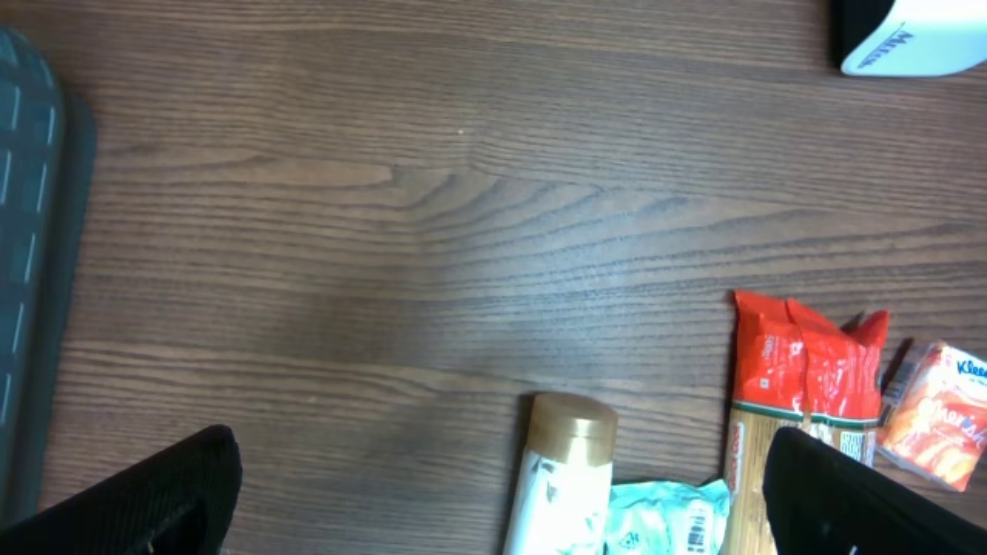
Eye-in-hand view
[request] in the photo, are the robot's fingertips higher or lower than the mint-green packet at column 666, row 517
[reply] Higher.
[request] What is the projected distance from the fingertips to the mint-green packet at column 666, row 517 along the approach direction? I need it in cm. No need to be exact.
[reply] Approximately 12 centimetres.
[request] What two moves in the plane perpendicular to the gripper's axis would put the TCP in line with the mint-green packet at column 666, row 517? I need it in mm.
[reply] Right: 98 millimetres, then down: 172 millimetres.
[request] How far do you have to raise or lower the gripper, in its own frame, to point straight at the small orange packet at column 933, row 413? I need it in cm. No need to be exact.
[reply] Down: 12 centimetres.
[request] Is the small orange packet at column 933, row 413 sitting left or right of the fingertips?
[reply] Right.
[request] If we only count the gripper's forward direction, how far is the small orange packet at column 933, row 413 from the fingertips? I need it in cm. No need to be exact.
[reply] Approximately 15 centimetres.
